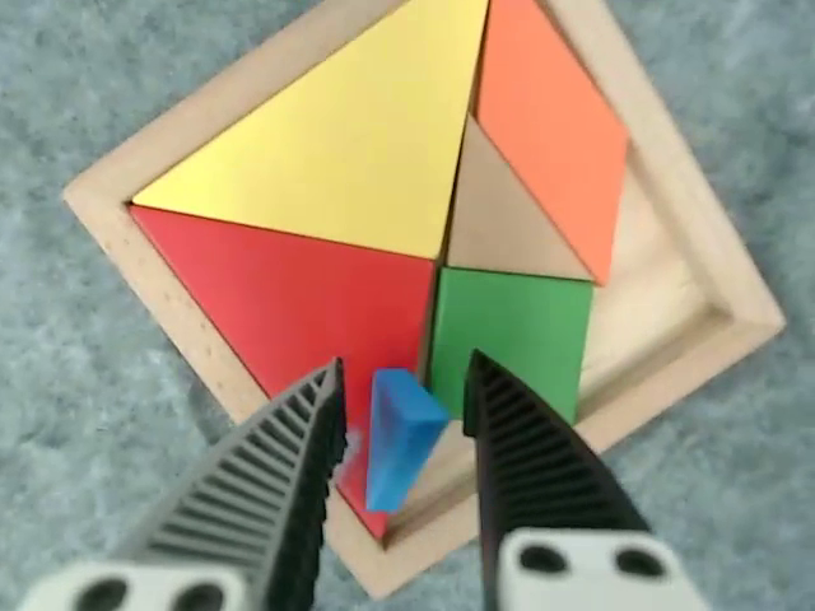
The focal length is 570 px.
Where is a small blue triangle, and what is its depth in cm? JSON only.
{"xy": [409, 420], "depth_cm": 11.0}
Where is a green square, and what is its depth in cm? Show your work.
Pixel: (527, 321)
Endpoints: (433, 340), (582, 354)
Span in pixels = √((582 − 433)² + (354 − 340)²) = 150 px
Physical span ≈ 3.6 cm
Depth = focal length × physical span / span in pixels = 570 × 3.6 / 150 = 13.7 cm
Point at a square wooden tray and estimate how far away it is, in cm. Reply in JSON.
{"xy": [685, 306], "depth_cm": 14.3}
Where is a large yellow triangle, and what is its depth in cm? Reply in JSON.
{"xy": [347, 158], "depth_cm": 12.9}
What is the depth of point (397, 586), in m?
0.144
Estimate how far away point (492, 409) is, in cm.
10.8
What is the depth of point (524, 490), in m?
0.089
